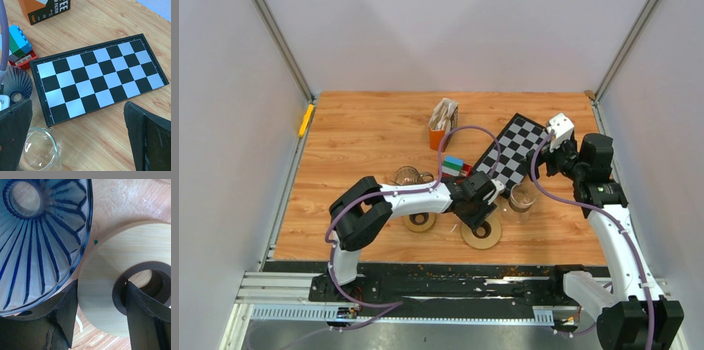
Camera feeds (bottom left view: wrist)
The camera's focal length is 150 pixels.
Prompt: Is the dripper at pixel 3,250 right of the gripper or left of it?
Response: left

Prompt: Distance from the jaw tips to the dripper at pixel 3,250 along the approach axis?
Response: 0.5 in

